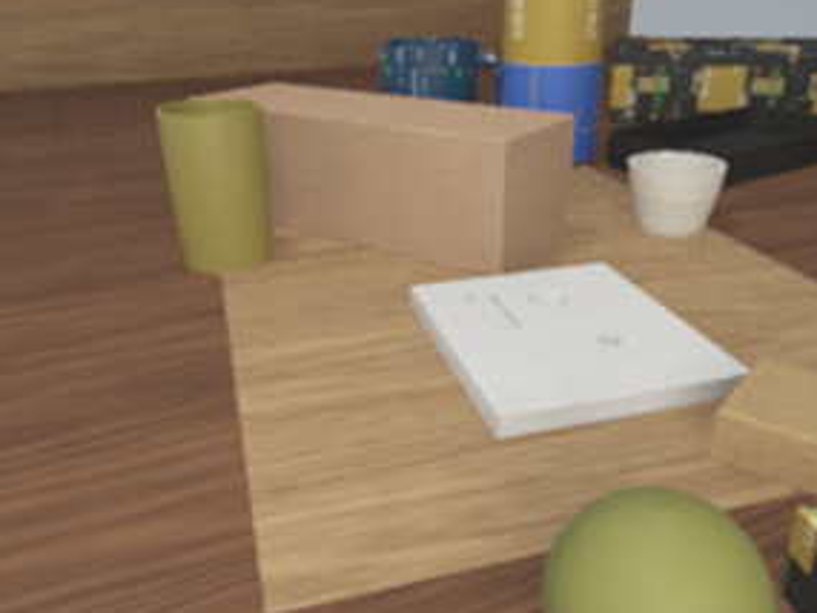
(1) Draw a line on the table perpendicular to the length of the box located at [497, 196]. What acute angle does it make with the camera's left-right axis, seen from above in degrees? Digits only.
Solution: 53
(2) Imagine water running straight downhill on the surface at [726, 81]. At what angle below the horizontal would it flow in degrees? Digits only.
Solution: 90
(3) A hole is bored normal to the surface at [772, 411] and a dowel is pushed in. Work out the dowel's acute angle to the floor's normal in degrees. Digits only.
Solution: 2
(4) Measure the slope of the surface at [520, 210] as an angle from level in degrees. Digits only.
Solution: 90
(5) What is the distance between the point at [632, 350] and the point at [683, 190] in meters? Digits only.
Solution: 0.15
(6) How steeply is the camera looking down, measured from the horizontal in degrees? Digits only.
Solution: 24
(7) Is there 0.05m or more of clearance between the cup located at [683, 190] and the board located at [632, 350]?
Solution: Yes
